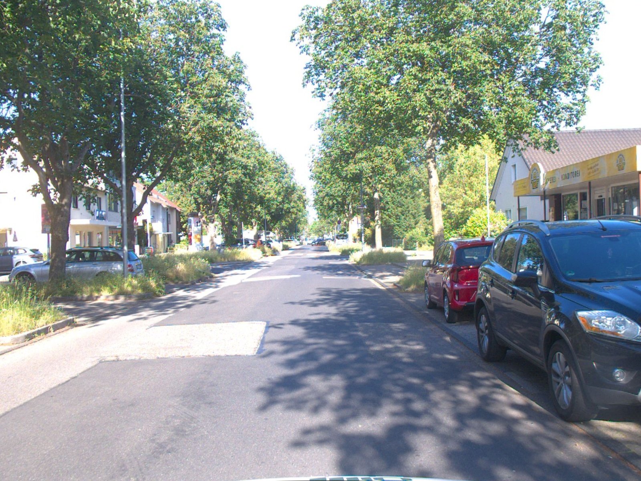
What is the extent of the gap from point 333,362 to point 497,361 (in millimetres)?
2075

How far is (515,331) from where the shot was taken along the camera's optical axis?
6.99 m

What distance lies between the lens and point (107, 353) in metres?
9.15

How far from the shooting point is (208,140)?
2656 cm

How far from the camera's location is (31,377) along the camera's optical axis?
7.74 metres

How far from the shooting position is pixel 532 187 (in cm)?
2817

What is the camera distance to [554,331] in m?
5.85

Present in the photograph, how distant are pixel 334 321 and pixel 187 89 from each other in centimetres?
1652

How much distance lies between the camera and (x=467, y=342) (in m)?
9.62

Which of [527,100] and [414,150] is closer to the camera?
[527,100]

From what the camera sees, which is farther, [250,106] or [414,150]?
[414,150]

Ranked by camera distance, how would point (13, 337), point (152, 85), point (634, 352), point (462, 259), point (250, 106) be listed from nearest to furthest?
point (634, 352) → point (13, 337) → point (462, 259) → point (152, 85) → point (250, 106)

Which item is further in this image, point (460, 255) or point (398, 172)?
point (398, 172)

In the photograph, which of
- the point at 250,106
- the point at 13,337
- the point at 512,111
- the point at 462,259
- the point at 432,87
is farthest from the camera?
the point at 250,106

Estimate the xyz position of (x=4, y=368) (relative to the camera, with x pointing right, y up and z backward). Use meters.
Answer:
(-4.15, -1.60, -8.53)

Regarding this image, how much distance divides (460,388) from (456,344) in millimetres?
2828

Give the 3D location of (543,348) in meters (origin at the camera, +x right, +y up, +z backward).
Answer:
(2.20, -1.01, -6.38)

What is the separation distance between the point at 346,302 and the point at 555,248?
8.98m

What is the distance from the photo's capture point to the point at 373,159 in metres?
35.7

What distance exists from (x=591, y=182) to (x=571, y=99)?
5.56 metres

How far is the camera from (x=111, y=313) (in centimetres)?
1520

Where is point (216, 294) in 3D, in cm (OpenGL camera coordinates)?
(-302, -151, -1883)

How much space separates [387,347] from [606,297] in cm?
422
